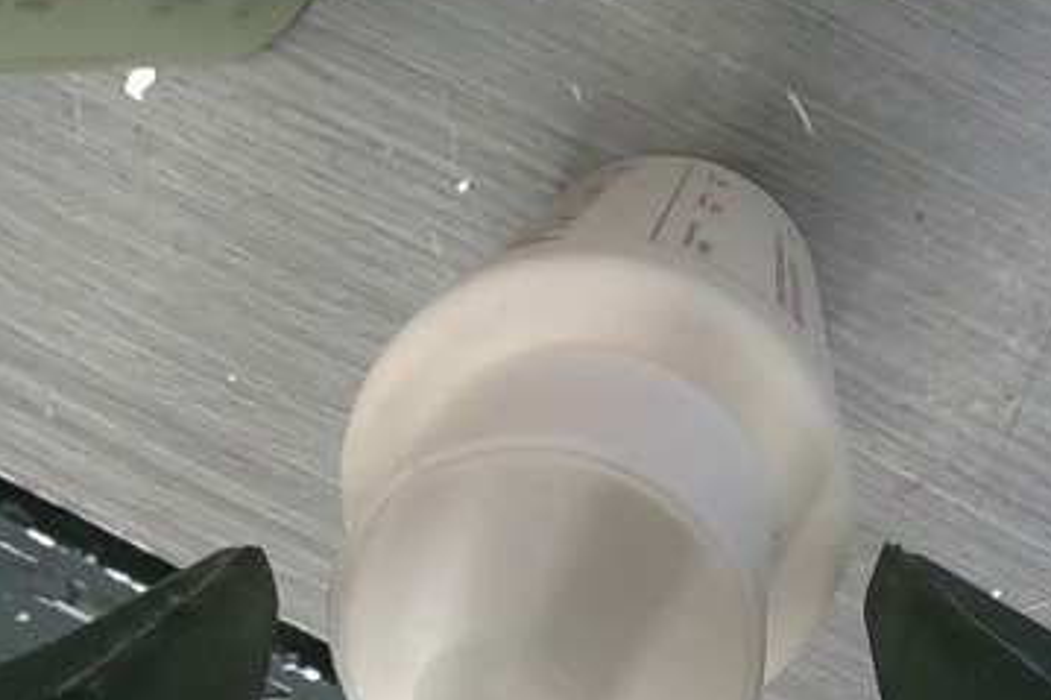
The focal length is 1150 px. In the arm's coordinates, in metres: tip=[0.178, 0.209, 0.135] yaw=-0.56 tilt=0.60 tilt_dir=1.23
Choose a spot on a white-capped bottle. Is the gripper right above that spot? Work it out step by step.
White-capped bottle: at (595, 493)
Going straight down, the gripper lands at: (567, 578)
Gap right in the image ~ 0.009 m
Gap up in the image ~ 0.022 m
Image right, in the arm's axes = (cos(yaw), sin(yaw)) = (cos(-0.56), sin(-0.56)) = (0.847, -0.531)
Image up, in the arm's axes = (-sin(yaw), cos(yaw)) = (0.531, 0.847)
Move = gap right * image right + gap up * image up = 0.009 * (0.847, -0.531) + 0.022 * (0.531, 0.847) = (0.019, 0.014) m
Goal = tip + move = (0.178, 0.209) + (0.019, 0.014) = (0.197, 0.223) m
Distance to move = sqrt(0.019**2 + 0.014**2) = 0.024 m
Lined up (within 0.02 m)? 0.024 >= 0.02, so no
